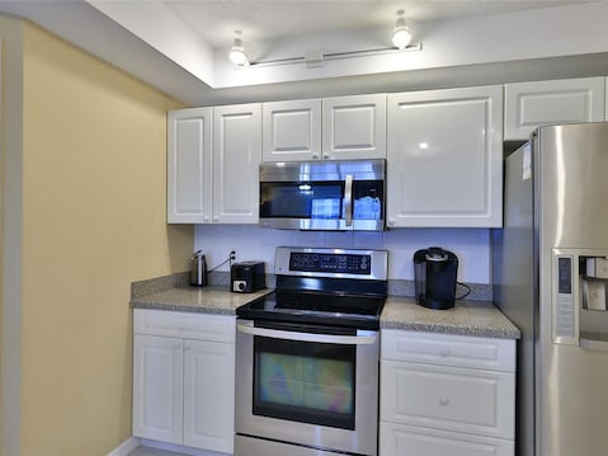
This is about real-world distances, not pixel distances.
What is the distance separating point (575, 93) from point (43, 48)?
2.60m

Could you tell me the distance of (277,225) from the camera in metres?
2.19

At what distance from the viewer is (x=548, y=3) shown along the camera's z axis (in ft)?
5.44

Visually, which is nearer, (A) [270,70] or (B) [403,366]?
(B) [403,366]

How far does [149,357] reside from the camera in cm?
210

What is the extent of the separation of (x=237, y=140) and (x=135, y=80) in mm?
689

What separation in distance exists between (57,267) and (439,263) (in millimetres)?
1933

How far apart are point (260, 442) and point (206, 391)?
412 millimetres

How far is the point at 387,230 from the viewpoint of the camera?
2.21 meters

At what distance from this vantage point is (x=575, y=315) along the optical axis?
4.02 ft

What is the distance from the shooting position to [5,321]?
5.08ft

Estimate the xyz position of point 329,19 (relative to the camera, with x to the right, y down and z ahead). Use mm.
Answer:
(148, -1167, 1904)

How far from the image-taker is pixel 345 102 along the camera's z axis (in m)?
2.06

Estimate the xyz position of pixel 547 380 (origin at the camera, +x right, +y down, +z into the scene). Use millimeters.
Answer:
(949, 592, 1263)

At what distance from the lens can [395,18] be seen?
1.84 meters

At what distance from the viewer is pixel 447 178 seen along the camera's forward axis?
189 cm

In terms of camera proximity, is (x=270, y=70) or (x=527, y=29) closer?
(x=527, y=29)

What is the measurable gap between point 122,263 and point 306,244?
3.83ft

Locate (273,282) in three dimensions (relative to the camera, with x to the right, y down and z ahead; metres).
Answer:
(-0.22, 0.40, 2.54)

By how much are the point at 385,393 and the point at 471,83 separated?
185 centimetres
